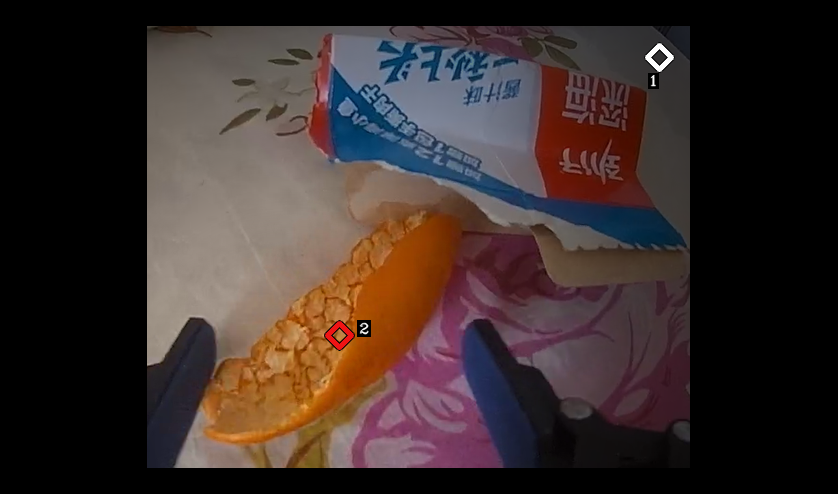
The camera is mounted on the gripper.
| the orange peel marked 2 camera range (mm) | 106 |
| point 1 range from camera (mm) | 295 |
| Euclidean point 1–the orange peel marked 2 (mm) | 353 |
